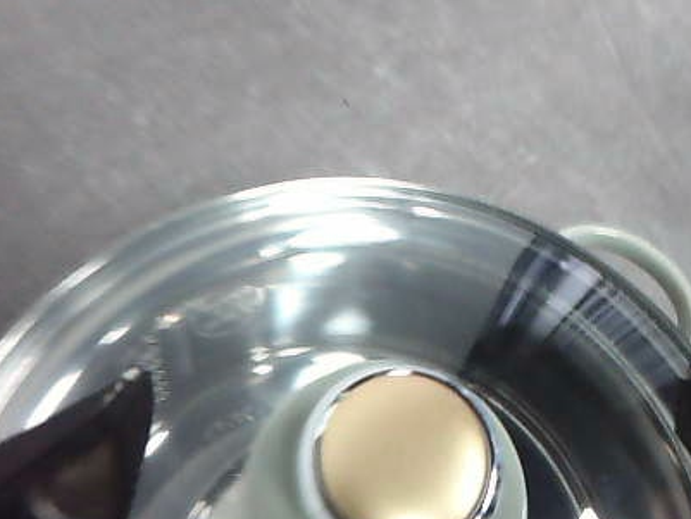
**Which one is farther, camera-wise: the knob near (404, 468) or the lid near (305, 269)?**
The lid

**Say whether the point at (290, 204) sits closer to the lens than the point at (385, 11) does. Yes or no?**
Yes

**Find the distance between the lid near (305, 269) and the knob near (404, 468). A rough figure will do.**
Approx. 131 mm

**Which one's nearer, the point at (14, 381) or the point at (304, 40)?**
The point at (14, 381)

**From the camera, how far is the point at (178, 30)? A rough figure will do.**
Approx. 531 mm

